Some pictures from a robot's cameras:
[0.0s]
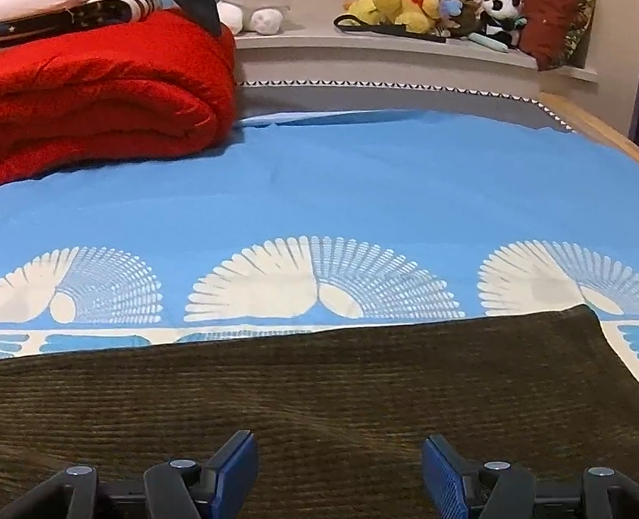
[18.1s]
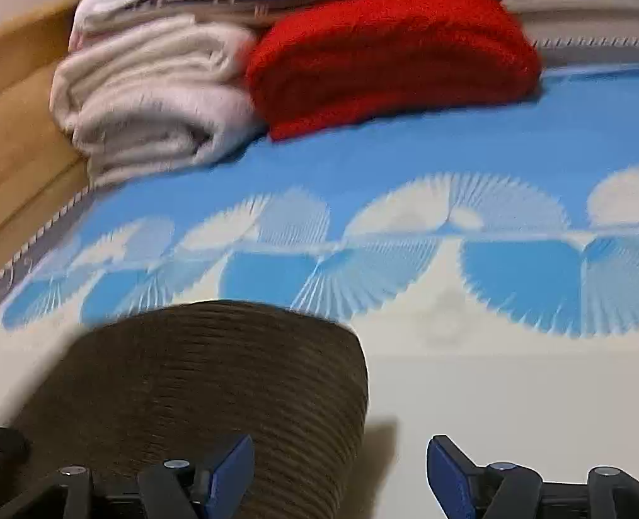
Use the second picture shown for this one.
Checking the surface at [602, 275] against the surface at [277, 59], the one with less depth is the surface at [602, 275].
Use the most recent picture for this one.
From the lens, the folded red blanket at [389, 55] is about 846 mm away.
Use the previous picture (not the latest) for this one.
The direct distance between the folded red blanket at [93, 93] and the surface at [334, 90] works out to 670 mm.
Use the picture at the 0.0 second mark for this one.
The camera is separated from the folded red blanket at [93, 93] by 718 mm.
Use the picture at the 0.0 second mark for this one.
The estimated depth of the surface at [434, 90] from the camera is 1262 mm.
